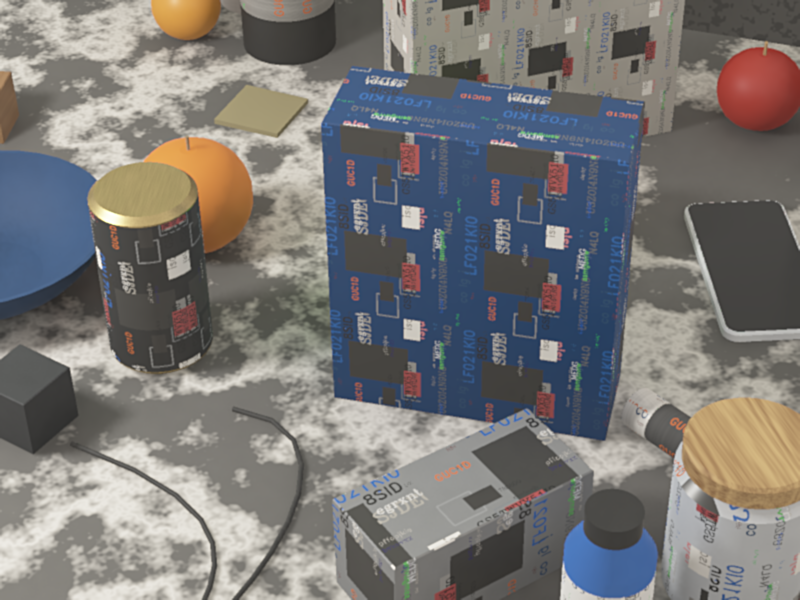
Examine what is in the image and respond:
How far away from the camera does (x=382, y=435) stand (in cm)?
103.3

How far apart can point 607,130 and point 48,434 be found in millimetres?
381

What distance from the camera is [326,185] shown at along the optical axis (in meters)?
0.959

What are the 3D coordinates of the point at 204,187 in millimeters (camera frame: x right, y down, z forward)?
(-129, -74, 1129)

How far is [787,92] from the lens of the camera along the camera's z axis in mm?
1253

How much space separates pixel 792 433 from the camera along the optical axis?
874 millimetres

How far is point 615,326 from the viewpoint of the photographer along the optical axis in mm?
972

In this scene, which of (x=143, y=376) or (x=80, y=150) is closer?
(x=143, y=376)

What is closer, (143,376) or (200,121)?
(143,376)

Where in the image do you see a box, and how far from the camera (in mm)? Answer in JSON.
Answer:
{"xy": [479, 246], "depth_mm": 959}

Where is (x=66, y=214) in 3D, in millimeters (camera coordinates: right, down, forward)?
(-230, -59, 1183)

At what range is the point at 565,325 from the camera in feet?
3.211

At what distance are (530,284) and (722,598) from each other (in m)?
0.204

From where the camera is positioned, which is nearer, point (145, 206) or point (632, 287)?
point (145, 206)

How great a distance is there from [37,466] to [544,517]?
0.310m

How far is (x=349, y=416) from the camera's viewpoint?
3.434ft

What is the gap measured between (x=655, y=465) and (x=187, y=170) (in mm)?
364

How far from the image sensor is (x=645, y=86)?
1256mm
